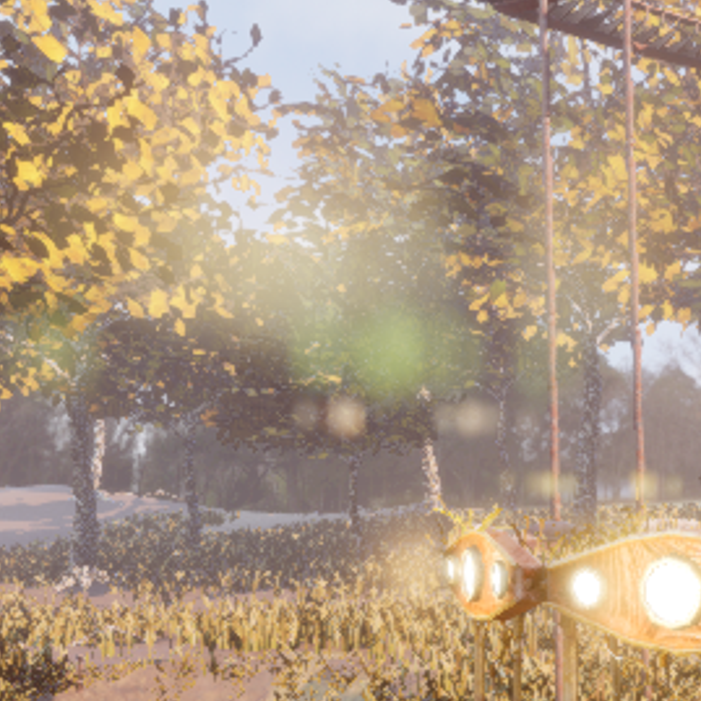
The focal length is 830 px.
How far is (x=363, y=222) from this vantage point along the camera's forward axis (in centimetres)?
5421

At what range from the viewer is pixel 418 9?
50.8 metres

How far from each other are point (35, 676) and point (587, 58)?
38909mm

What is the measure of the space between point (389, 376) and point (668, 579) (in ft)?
141

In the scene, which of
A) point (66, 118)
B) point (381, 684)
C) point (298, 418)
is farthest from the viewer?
point (298, 418)

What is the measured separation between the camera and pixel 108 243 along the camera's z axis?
32.2m

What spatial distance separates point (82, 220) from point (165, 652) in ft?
44.4

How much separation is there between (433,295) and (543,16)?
147 ft

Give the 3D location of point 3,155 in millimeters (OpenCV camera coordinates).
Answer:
(-10629, -5950, 30665)

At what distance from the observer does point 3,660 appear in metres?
21.6

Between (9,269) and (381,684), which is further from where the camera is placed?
(9,269)

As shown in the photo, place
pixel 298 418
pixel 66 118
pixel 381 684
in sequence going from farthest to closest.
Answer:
pixel 298 418
pixel 66 118
pixel 381 684

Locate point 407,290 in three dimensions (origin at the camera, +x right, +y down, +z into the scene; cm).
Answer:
(472, -409, 6286)

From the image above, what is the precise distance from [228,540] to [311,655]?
36377 mm

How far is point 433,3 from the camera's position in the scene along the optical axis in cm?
4971

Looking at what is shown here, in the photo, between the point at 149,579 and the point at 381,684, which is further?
the point at 149,579

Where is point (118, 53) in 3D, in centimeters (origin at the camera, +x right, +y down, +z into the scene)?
(-1204, -1598, 5243)

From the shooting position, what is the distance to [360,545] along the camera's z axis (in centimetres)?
4889

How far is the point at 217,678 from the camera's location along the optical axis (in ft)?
75.0

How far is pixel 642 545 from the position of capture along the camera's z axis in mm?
4362

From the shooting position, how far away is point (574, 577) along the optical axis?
4640mm

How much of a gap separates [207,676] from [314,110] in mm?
59801
